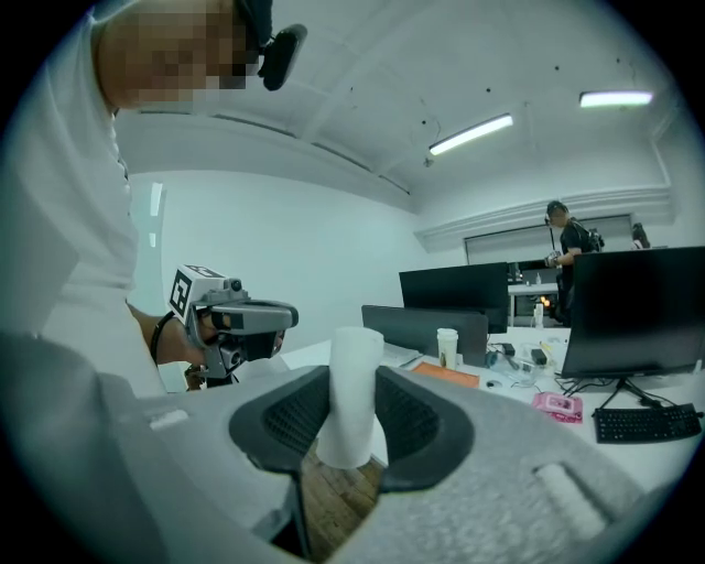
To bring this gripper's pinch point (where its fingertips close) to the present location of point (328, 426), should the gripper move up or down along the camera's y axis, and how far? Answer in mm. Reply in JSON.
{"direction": "down", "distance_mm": 49}

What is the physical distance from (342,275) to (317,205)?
1.01 m

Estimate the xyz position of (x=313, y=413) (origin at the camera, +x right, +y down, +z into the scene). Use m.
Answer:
(-0.024, 0.076, 0.080)

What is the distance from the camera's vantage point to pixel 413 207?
3.80 meters

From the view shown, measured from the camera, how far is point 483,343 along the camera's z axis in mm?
602

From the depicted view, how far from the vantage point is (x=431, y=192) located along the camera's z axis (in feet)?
11.12

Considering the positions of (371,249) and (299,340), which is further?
(371,249)

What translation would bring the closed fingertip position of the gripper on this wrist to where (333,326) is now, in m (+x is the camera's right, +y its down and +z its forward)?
(-0.265, 0.501, 1.928)

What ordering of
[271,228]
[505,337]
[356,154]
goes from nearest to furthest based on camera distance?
[505,337] → [271,228] → [356,154]

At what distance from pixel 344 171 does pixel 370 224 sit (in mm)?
1034

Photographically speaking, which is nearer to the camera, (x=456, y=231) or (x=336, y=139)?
(x=336, y=139)

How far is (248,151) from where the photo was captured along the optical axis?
1538 millimetres

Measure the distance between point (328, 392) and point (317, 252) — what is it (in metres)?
2.01

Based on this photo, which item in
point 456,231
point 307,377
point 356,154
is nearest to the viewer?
point 307,377

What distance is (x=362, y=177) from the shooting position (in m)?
2.78

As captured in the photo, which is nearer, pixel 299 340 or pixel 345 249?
pixel 299 340

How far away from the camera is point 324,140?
2.27m

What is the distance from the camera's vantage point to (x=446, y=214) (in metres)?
3.20

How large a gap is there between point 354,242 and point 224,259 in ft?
5.47

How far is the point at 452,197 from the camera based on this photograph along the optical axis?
3.04 m

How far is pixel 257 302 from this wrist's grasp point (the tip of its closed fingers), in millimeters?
172

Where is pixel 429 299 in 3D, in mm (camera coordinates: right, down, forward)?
(458, 101, 970)

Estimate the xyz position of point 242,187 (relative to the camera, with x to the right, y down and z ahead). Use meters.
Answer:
(-1.243, -1.055, 1.487)

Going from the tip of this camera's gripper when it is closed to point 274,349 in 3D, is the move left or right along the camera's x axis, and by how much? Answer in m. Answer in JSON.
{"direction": "left", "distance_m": 0.111}

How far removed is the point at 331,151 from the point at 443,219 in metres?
2.67

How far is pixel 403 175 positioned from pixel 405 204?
2.222ft

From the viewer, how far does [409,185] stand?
3.72 meters
